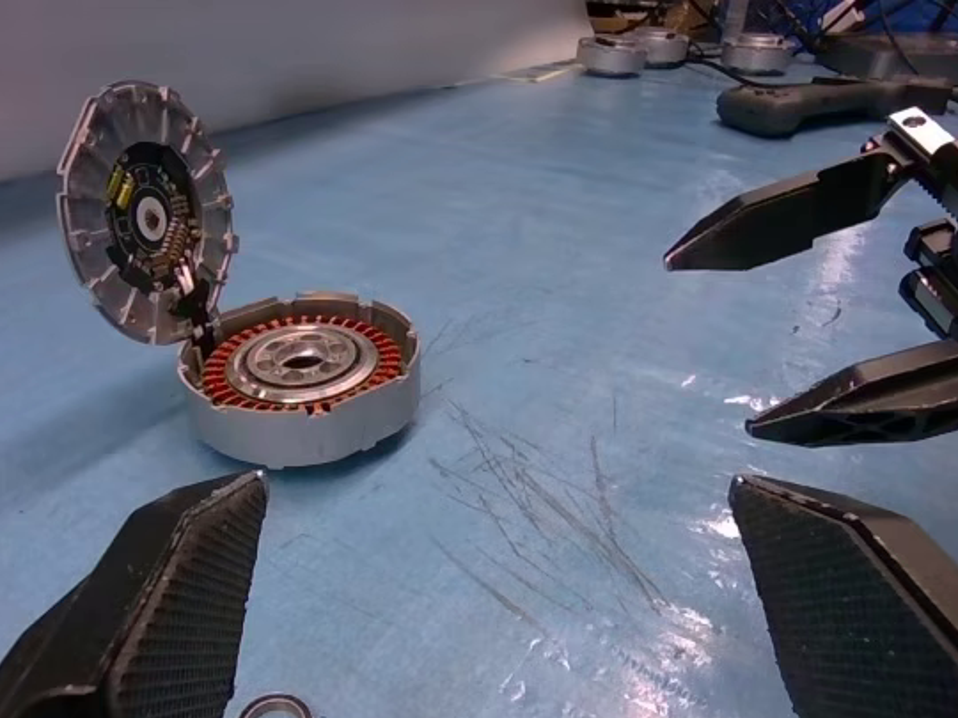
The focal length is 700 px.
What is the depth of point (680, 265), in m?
0.237
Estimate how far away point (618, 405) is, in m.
0.304
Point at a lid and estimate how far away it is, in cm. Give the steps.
Position in the image: (142, 199)
Edge pixels: (113, 85), (179, 339)
Apparent size = sqrt((179 - 113)^2 + (339 - 85)^2) = 262 px
Actual size ≈ 9.2 cm
Distance from the camera = focal length * actual size / apparent size = 700 * 9.2 / 262 = 24.6 cm
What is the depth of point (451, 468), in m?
0.268
